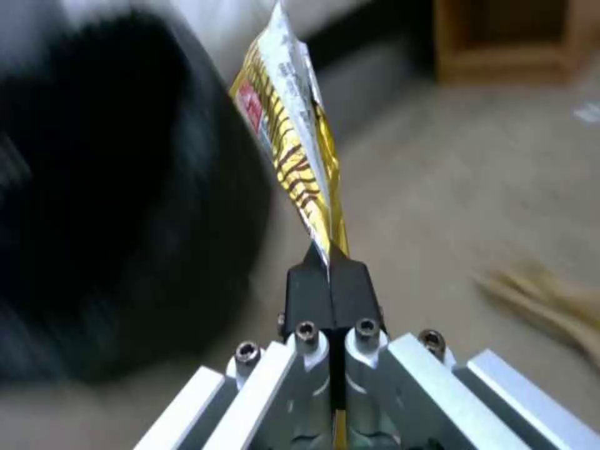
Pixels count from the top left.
Operator: Camera distance of the yellow snack wrapper @ (294, 144)?
A) 0.46 metres B) 0.07 metres C) 0.25 metres D) 0.14 metres
Robot: D) 0.14 metres
Operator: How far off is pixel (397, 277) from whoever took this picture?
A) 4.28 metres B) 2.16 metres C) 1.09 metres D) 0.55 metres
Robot: D) 0.55 metres
Operator: Please compute the straight-line distance between the yellow snack wrapper @ (294, 144) and pixel (540, 307).
A) 0.77 metres B) 0.13 metres C) 0.23 metres D) 0.42 metres
Robot: D) 0.42 metres
Operator: How far into the scene is pixel (377, 21), counting from the camera?
A) 2.88 metres B) 1.03 metres C) 1.72 metres D) 4.83 metres
Robot: B) 1.03 metres
Operator: Please identify which of pixel (304, 33) and pixel (540, 307) is nearest the camera.
A) pixel (304, 33) B) pixel (540, 307)
Robot: B) pixel (540, 307)
Operator: Looking at this photo, what's the depth of pixel (455, 42)?
A) 0.69 metres B) 1.90 metres C) 1.15 metres
Robot: C) 1.15 metres
